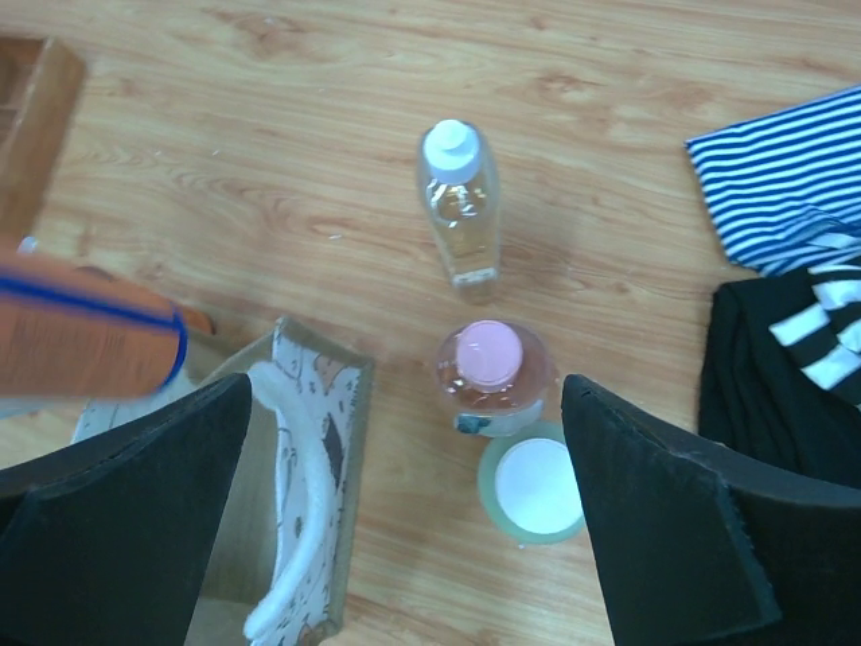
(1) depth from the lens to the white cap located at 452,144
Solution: 28.3 centimetres from the camera.
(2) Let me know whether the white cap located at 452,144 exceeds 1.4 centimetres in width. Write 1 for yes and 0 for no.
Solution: 1
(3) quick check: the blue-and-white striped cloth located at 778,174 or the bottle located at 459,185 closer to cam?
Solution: Should be the bottle.
